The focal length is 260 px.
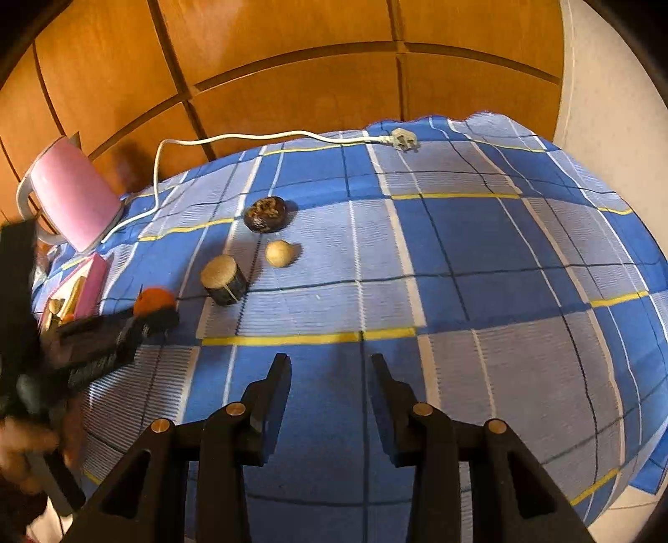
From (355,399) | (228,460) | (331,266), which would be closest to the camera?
(228,460)

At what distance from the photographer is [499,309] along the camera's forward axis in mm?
161

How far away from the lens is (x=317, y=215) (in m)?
0.26

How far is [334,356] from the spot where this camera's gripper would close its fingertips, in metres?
0.04

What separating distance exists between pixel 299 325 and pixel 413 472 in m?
0.12

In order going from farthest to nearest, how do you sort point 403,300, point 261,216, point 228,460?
point 261,216
point 403,300
point 228,460

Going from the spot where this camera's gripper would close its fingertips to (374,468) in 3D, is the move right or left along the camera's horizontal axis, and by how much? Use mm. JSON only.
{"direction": "right", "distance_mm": 24}

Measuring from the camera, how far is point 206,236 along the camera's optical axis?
26.9 centimetres

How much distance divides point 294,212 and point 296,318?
0.13 metres

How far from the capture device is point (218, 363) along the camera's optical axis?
17.3 centimetres

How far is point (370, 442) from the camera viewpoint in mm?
126

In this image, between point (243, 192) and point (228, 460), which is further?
point (243, 192)

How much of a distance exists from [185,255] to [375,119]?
38.4 centimetres

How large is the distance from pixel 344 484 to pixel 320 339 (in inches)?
3.82

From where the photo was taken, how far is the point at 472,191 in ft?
0.80

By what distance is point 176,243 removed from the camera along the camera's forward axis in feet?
0.89

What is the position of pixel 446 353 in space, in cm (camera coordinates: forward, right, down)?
(15.1, 7.6, 4.0)

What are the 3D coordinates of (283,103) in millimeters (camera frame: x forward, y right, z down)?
(355, -79, -327)

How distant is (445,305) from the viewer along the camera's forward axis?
17.3 centimetres

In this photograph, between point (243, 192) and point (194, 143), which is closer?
point (243, 192)

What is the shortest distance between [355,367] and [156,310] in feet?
0.49

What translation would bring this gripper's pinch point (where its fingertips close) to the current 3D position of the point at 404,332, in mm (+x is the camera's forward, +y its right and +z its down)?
(37, 50, -9)

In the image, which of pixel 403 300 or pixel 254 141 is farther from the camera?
pixel 254 141

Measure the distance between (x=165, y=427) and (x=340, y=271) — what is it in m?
0.17

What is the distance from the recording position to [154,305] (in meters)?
0.17

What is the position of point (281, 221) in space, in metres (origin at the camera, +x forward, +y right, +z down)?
(0.246, -0.047, -0.070)

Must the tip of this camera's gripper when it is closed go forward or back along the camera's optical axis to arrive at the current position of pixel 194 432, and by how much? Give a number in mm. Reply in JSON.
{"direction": "back", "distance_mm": 61}
